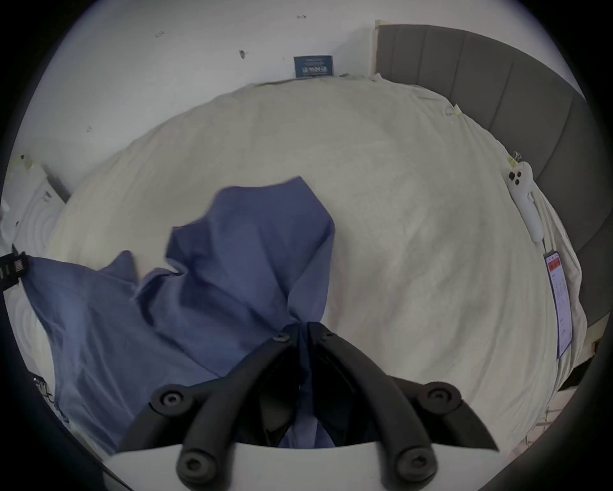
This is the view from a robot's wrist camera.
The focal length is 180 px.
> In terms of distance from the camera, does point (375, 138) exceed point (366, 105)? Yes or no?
no
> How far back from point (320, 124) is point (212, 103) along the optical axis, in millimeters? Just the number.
231
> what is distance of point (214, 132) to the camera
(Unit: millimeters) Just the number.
263
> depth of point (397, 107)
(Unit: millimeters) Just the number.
263
